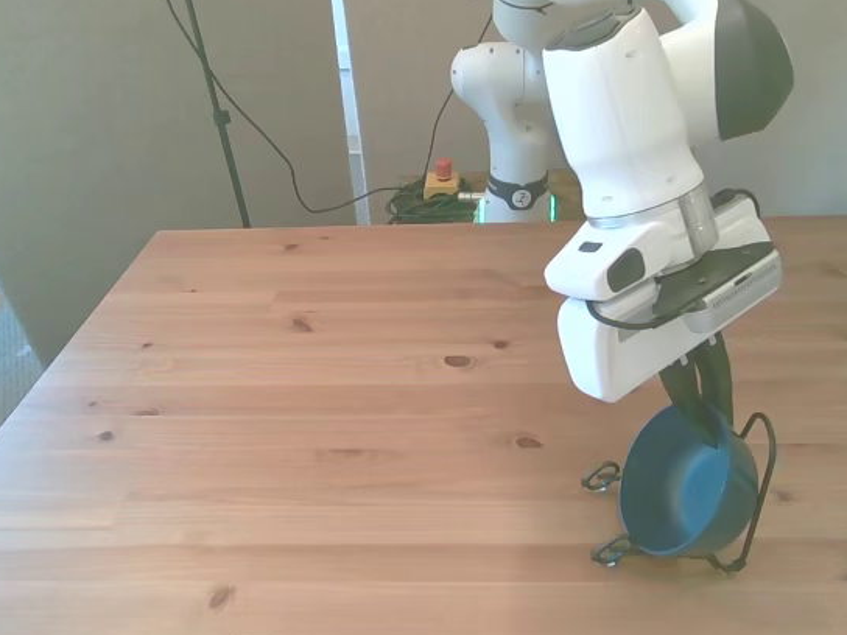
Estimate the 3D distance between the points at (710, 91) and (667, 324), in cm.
17.8
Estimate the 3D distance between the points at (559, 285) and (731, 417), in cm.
19.7
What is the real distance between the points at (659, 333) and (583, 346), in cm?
6.5
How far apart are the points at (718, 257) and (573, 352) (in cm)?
14.0
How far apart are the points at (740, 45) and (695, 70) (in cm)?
3.3
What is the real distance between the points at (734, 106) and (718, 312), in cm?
15.7
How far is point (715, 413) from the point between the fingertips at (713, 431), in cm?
1.7
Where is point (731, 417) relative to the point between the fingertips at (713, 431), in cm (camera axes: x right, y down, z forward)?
1.0, -1.4, -0.9
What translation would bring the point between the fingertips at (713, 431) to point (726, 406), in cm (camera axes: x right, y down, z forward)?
0.4, -2.4, -1.2
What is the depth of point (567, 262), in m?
0.451
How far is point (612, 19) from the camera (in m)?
0.409
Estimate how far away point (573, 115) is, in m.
0.421
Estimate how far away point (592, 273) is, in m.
0.419
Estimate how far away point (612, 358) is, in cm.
44.2
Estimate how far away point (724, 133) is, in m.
0.482
